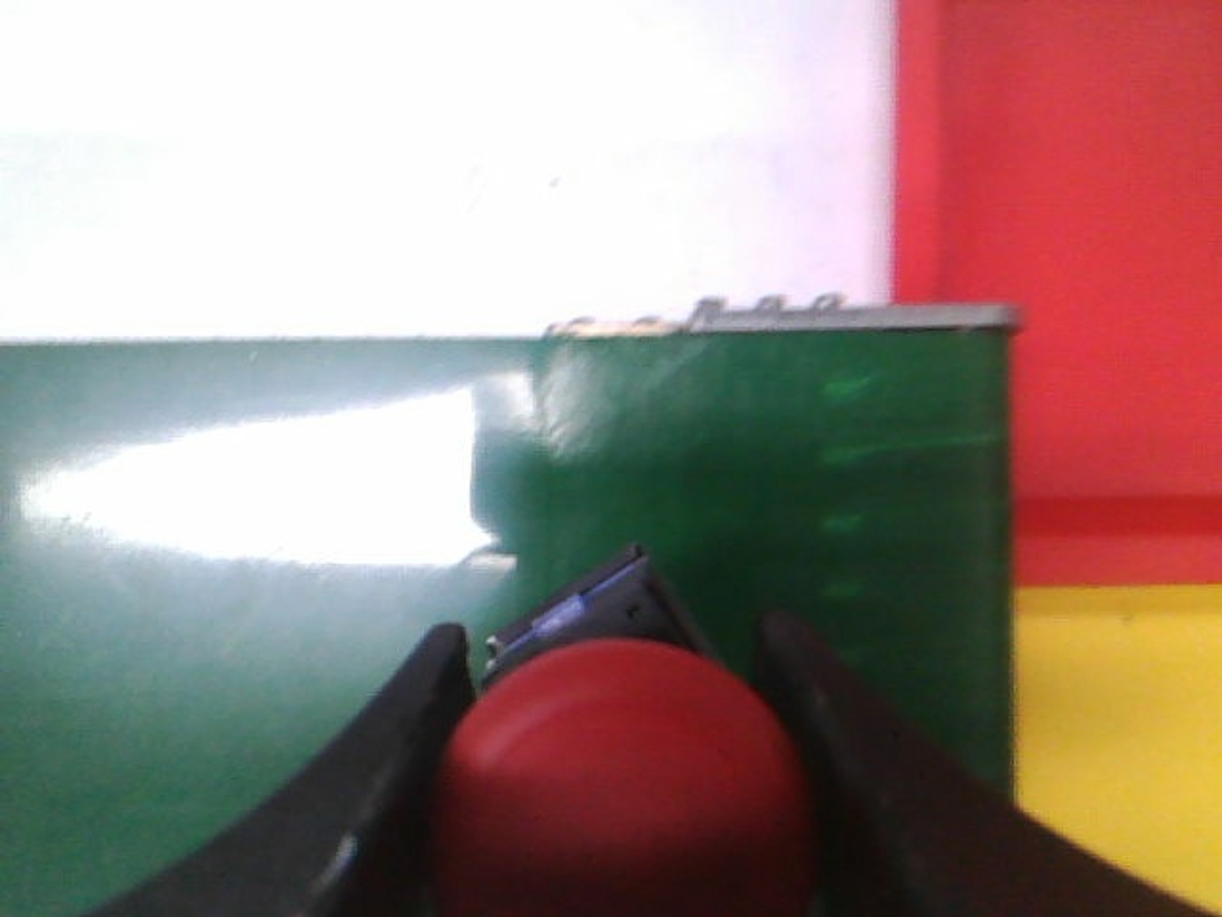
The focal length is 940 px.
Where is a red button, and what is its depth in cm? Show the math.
Location: (621, 784)
Edges: (442, 777), (800, 777)
Apparent span = 800 - 442 = 358 px
True span ~ 3.4 cm
Distance from the camera = focal length * true span / apparent span = 940 * 3.4 / 358 = 8.9 cm
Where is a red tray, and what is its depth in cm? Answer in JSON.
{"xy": [1060, 249], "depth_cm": 29.6}
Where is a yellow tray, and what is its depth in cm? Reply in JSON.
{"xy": [1127, 736], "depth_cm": 28.3}
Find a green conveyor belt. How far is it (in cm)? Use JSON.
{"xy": [249, 574], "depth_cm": 20.5}
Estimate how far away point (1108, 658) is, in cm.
28.4
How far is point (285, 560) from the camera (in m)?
0.206
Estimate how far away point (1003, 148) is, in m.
0.296
